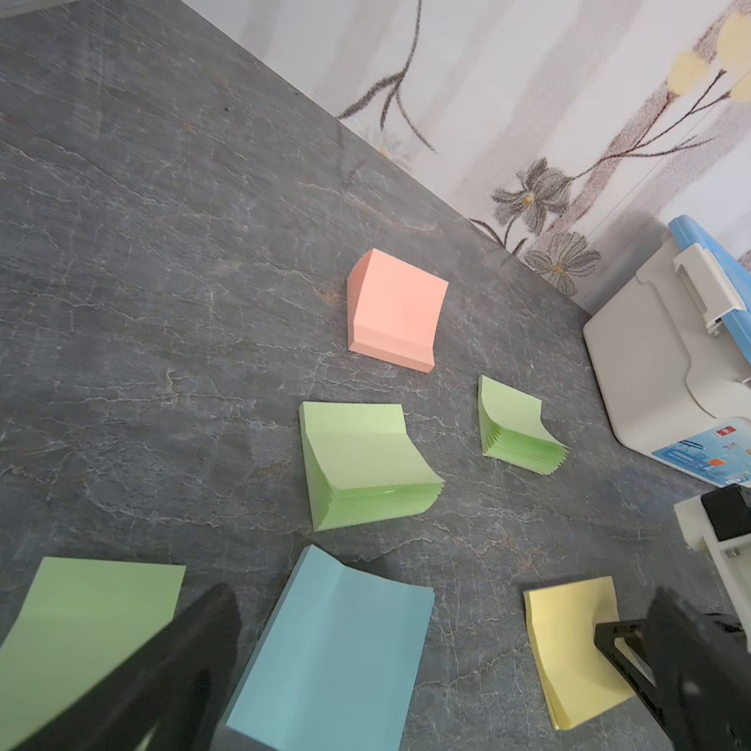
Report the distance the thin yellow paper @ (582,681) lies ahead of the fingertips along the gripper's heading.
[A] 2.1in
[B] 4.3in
B

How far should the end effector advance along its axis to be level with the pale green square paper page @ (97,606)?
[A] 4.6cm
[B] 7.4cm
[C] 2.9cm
A

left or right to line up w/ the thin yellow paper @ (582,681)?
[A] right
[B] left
A

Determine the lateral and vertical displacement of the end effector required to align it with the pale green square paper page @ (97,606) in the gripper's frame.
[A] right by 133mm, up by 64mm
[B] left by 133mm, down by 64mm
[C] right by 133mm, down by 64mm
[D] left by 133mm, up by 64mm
B

